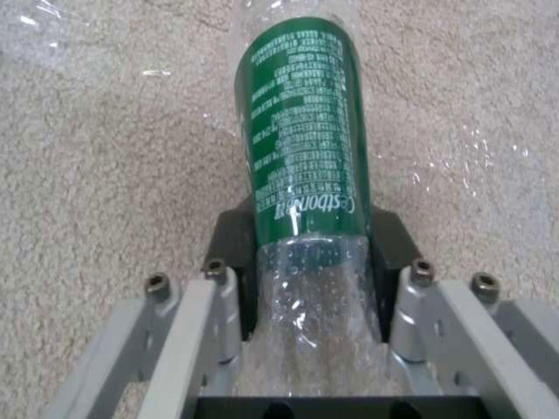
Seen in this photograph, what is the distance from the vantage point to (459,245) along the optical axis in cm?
15.5

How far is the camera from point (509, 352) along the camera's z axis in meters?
0.060

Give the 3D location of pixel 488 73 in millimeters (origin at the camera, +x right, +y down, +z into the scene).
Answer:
(136, -67, 183)

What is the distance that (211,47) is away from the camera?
164 mm

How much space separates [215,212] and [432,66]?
0.497 feet

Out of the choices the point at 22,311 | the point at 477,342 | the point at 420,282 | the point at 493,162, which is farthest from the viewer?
the point at 493,162

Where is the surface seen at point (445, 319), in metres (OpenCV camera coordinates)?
(0.044, 0.022, 0.074)

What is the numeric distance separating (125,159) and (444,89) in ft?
0.619

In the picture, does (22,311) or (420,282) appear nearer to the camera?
(420,282)

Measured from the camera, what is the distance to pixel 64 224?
0.134 meters

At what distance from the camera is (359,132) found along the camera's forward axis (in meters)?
0.110

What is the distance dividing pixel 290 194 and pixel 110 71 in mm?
122

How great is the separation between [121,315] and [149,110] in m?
0.102

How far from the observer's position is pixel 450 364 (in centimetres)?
7.2

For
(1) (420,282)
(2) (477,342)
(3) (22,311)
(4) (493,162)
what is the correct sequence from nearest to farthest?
(2) (477,342), (1) (420,282), (3) (22,311), (4) (493,162)

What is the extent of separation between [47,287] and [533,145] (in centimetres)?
27.3

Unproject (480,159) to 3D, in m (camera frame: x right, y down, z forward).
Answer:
(0.120, -0.023, 0.168)

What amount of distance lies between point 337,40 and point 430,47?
0.110 m

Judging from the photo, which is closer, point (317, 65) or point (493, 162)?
point (317, 65)

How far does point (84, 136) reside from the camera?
5.70 inches

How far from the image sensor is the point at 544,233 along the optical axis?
16.2 cm

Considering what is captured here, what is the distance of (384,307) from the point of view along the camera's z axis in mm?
95
